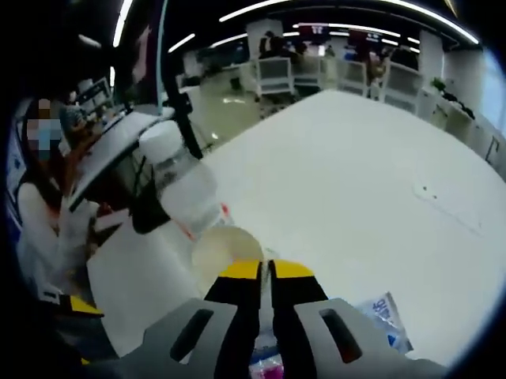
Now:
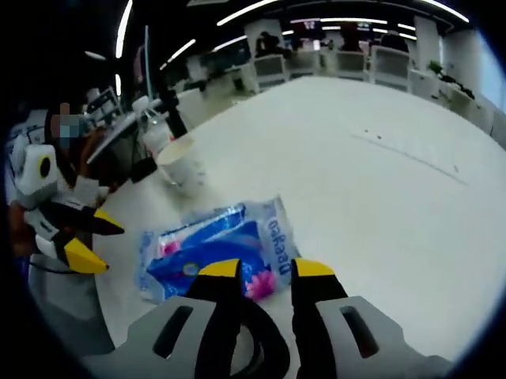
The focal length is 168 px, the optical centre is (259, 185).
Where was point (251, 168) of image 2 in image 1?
[336, 247]
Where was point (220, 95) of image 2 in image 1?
[215, 93]
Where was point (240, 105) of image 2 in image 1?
[269, 121]
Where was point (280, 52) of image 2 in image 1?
[286, 55]
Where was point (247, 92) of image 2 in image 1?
[245, 93]
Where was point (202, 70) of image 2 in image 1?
[198, 66]
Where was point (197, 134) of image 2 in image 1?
[222, 162]
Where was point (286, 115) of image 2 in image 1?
[342, 153]
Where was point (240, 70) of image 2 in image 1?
[239, 69]
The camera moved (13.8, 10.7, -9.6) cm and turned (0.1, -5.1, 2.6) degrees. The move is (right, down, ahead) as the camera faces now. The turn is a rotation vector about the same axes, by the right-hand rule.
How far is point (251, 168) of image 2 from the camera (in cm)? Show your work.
Same point in image 1: (336, 247)
Lens distortion: too large to triangulate
Depth by eye: about 28.2 cm
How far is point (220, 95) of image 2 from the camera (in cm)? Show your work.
Same point in image 1: (215, 93)
Lens distortion: too large to triangulate
Depth by eye: about 369.5 cm
